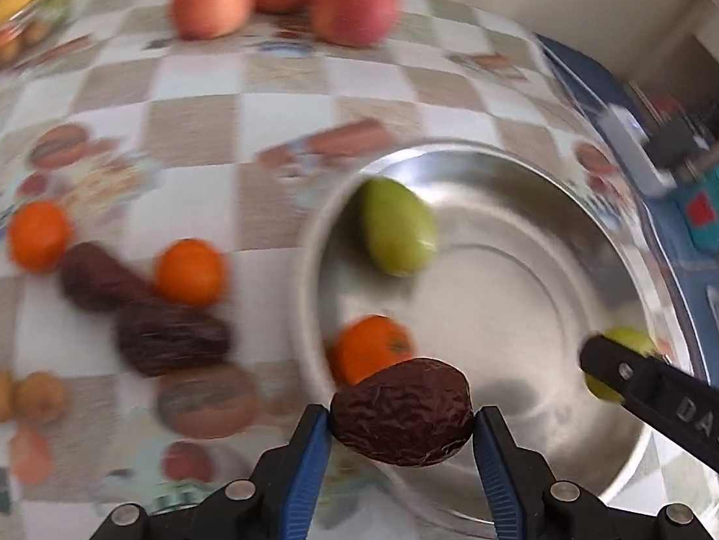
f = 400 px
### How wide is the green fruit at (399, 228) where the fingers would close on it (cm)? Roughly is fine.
4 cm

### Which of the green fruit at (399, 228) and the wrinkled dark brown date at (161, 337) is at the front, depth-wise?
The wrinkled dark brown date

